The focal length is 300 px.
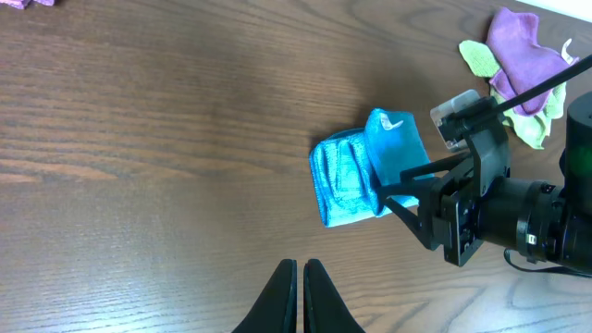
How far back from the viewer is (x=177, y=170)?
0.313 meters

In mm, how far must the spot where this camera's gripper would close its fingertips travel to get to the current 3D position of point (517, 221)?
201

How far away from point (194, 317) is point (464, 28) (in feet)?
2.034

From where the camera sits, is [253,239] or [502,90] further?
[502,90]

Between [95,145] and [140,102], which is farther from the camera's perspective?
[140,102]

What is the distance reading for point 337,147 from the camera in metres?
0.361

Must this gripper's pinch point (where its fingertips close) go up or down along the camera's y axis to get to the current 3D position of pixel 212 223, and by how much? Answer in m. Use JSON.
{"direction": "down", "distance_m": 0.025}

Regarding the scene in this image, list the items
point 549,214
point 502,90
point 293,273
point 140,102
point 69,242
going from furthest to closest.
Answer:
point 502,90, point 140,102, point 69,242, point 549,214, point 293,273

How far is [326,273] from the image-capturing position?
0.266ft

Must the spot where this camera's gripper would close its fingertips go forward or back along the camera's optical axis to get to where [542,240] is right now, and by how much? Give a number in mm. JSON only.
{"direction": "forward", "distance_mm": 110}

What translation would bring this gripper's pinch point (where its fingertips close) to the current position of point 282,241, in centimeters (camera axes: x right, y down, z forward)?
(-1.7, 5.1, 24.5)

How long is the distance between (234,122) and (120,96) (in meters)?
0.118

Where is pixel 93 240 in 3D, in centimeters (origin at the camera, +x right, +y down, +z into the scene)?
(-18.9, 6.7, 27.5)

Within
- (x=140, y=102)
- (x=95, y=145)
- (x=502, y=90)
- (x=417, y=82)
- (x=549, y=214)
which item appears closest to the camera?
(x=549, y=214)

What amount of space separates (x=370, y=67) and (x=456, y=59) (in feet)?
0.618

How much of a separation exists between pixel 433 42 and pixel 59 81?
52.1 cm

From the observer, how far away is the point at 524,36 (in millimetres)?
534

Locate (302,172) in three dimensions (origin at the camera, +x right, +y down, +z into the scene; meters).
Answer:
(0.005, 0.006, 0.366)

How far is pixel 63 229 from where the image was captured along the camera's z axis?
0.879 ft

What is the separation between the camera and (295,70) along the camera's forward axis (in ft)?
1.279

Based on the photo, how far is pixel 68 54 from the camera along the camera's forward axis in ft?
0.971

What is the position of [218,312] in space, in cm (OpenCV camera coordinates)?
(-8.0, 14.7, 30.3)

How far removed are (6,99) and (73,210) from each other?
11.7 cm

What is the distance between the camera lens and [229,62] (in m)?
0.358

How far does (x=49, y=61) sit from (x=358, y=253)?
390 millimetres

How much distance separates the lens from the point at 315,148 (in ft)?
1.195

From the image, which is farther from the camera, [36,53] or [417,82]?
[417,82]
